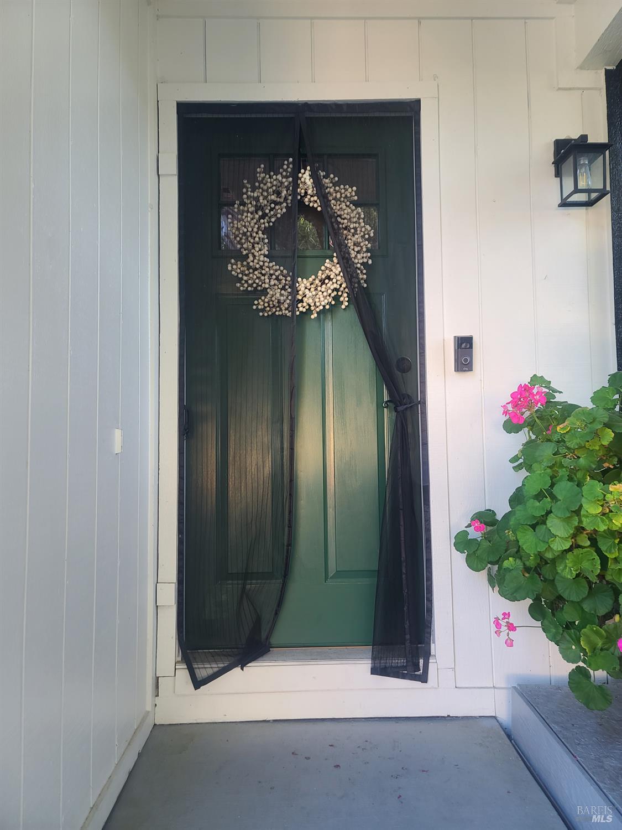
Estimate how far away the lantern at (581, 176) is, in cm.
212.8
